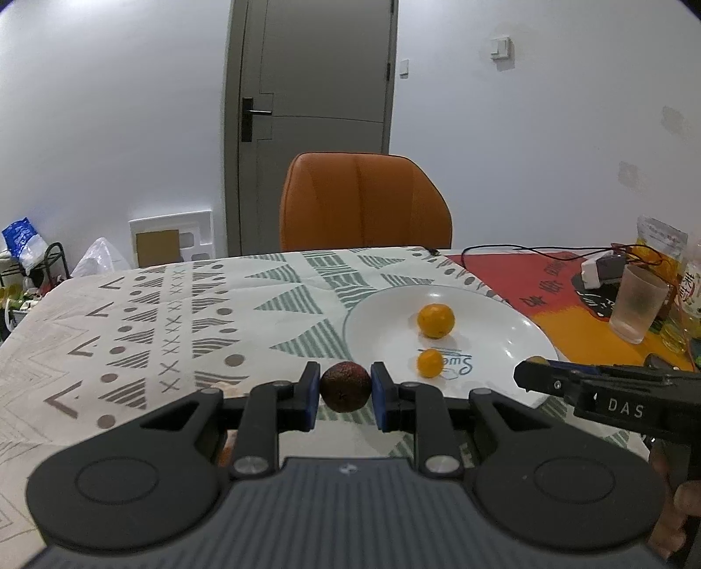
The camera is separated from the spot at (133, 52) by 100 cm.
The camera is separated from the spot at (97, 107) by 106 cm.
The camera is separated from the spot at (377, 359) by 29 cm.
